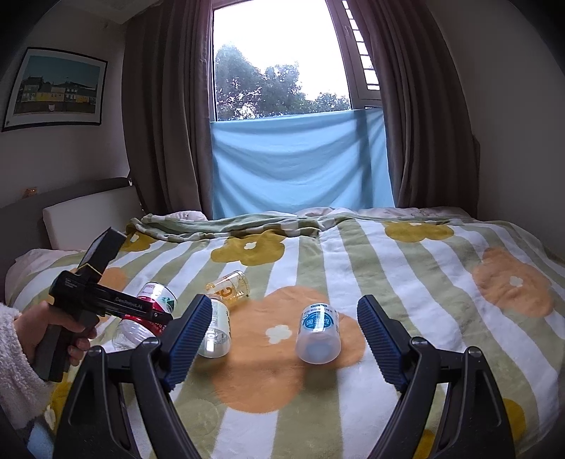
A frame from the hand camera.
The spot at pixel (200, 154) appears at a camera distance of 107cm.
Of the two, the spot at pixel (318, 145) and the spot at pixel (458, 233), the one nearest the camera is the spot at pixel (458, 233).
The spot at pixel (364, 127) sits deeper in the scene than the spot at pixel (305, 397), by 87cm.
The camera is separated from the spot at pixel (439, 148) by 87cm.
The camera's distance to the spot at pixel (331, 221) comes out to 76cm.
